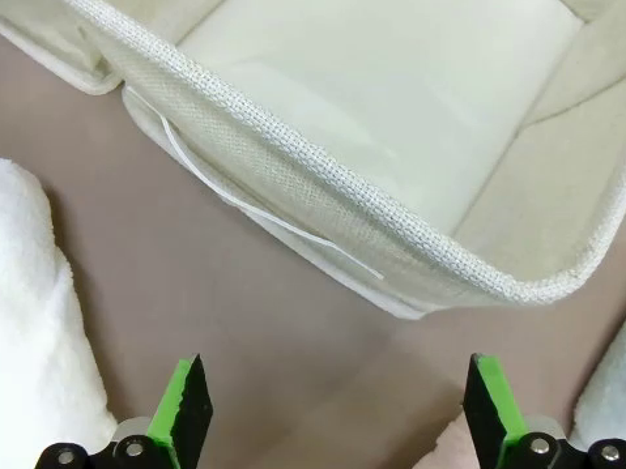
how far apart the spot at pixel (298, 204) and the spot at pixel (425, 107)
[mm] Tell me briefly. From the spot at pixel (298, 204) to the spot at pixel (425, 107) it is 146 millimetres.
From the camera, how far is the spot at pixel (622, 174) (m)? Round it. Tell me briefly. Seen from the camera, the spot at pixel (622, 174) lies at a depth of 0.13 metres.
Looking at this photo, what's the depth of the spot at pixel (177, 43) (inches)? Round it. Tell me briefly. The distance between the lens and the spot at pixel (177, 43) is 10 inches.
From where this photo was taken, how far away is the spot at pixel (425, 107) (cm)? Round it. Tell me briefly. The spot at pixel (425, 107) is at a depth of 27 centimetres.
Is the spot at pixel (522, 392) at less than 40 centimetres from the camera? yes
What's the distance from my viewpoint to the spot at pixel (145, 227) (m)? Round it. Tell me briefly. The depth of the spot at pixel (145, 227) is 0.25 metres.
